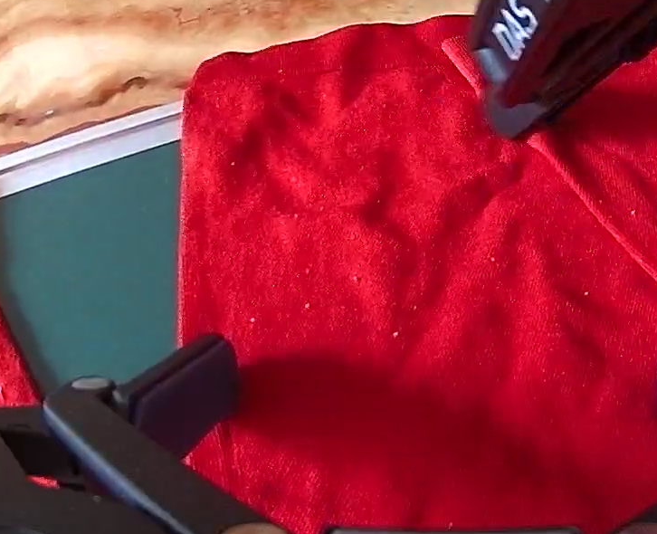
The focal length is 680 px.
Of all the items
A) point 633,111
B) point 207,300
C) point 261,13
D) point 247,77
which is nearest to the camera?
point 207,300

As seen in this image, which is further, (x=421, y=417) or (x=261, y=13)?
(x=261, y=13)

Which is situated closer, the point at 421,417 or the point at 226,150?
the point at 421,417

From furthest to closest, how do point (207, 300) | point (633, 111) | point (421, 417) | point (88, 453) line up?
point (633, 111) → point (207, 300) → point (421, 417) → point (88, 453)

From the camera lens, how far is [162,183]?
0.697 feet

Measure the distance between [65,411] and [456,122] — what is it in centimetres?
16.0

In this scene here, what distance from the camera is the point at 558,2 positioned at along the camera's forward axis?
0.087m

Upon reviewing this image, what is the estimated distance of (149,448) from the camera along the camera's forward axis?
0.084m

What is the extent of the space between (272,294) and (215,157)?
60 millimetres

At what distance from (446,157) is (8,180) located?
159 mm

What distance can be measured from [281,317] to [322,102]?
0.089 metres

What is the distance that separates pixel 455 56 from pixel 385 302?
10.7 cm

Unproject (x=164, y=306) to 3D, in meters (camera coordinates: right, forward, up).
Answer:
(-0.045, 0.180, -0.011)

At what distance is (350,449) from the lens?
144mm

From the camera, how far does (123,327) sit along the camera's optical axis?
17.7cm

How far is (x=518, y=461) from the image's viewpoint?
0.446 ft

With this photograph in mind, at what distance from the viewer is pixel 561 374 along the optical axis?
0.486 ft

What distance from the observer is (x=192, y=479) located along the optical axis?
3.04 inches

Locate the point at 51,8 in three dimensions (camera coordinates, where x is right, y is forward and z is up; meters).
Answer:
(-0.178, 0.369, 0.151)

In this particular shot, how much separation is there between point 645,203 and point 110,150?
17.8 cm

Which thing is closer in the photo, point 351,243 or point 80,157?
point 351,243

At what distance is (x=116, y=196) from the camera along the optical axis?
0.695 feet

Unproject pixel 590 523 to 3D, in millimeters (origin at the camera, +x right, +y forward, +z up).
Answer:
(51, 124, -54)
